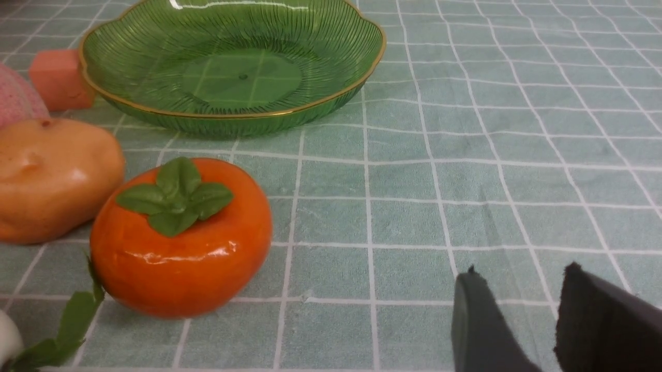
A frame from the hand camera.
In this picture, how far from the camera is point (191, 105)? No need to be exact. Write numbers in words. three hundred ninety-two millimetres
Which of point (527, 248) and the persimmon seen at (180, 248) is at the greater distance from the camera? point (527, 248)
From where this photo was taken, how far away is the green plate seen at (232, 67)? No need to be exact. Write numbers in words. four hundred forty-two millimetres
